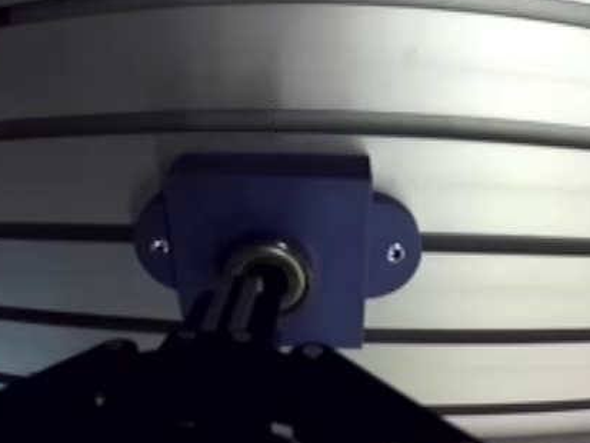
Estimate depth: the spot at x=386, y=53. Answer: 192 millimetres
farther from camera: the spot at x=473, y=135 or the spot at x=489, y=405? Answer: the spot at x=489, y=405
What depth does the camera see the spot at x=460, y=87 at? Answer: 194 millimetres
Need depth of the spot at x=202, y=3 from the camera. Answer: 191 millimetres
